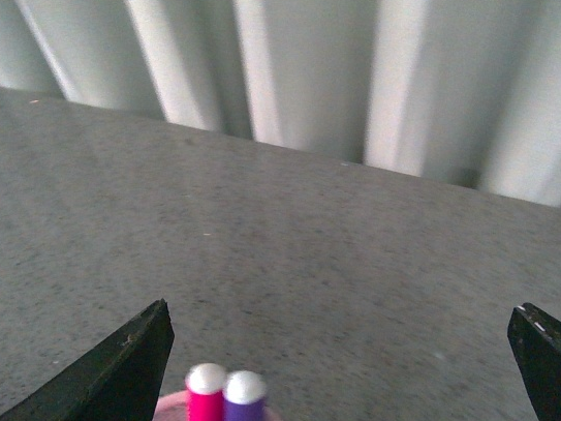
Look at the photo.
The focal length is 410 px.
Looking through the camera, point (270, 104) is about 0.42 meters away.
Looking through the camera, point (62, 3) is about 0.45 meters away.
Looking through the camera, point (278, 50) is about 0.37 meters away.
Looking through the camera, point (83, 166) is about 0.46 meters away.
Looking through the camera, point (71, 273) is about 0.35 meters away.
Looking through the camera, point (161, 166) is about 0.45 meters away.
